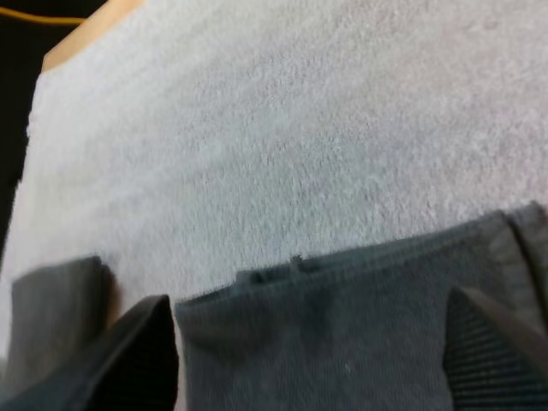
> The spot at pixel (399,61) or the spot at pixel (125,248): which one is farther away from the camera?
the spot at pixel (125,248)
> Identify whichever of the towel at (342,325) and the spot at pixel (72,193) lies farther from the camera.
the spot at pixel (72,193)
> Is the spot at pixel (384,86) less than 59 cm out from the lens? (yes/no)
yes
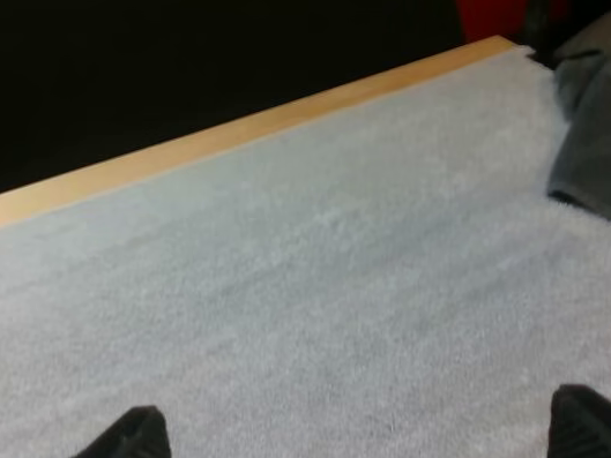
> The spot at pixel (567,238) or the spot at pixel (542,130): which one is farther away from the camera?
the spot at pixel (542,130)
> Identify whichever of the spot at pixel (203,13) and the spot at pixel (345,428) lies farther from the camera.
the spot at pixel (203,13)
> Is the spot at pixel (168,175) less than 130 cm out from the lens? (yes/no)
yes
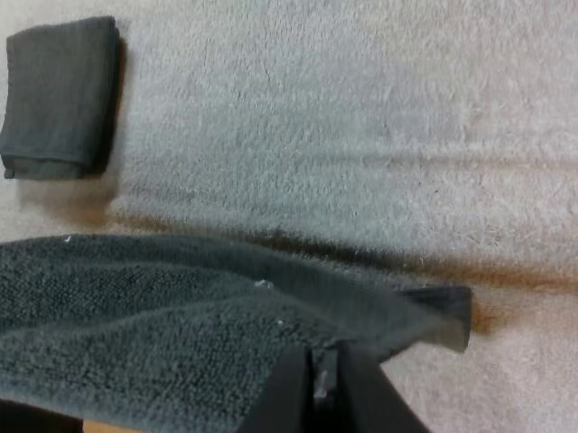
> The spot at pixel (101,151) or the spot at pixel (342,57): which one is farther away from the camera?
the spot at pixel (101,151)
> Identify whichever of the spot at pixel (209,54) and the spot at pixel (556,417) lies farther from the camera.
the spot at pixel (209,54)
> Is the spot at pixel (536,287) less than 16 cm out from the lens? (yes/no)
no
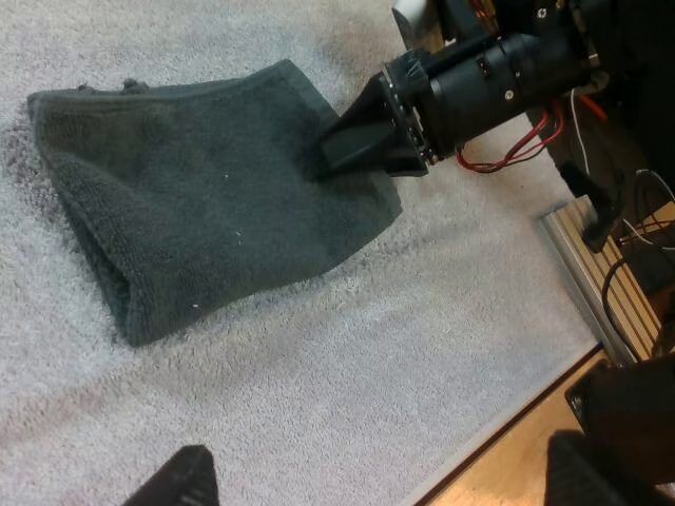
> The spot at pixel (108,464) or the towel at (211,190): which one is farther away from the camera?
the towel at (211,190)
> Identify whichever of the spot at pixel (255,197) and the spot at pixel (178,257) lies farther from the camera.
the spot at pixel (255,197)
> Is the spot at pixel (44,460) less than 20 cm out from the lens? (yes/no)
no
